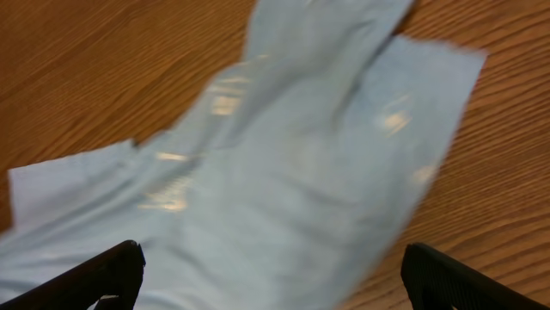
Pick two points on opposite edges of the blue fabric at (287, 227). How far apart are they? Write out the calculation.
Actual size ≈ 24.9 cm
Edge pixels: (186, 116), (348, 294)
Apparent size = sqrt((348 - 186)^2 + (294 - 116)^2) = 241 px
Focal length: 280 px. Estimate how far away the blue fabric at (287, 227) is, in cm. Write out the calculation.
Depth = focal length * actual size / apparent size = 280 * 24.9 / 241 = 28.9 cm
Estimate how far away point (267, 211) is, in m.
0.285
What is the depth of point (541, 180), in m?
0.229
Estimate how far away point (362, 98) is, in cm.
27.1
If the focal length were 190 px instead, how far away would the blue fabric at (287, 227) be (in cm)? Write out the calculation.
Depth = focal length * actual size / apparent size = 190 * 24.9 / 241 = 19.6 cm
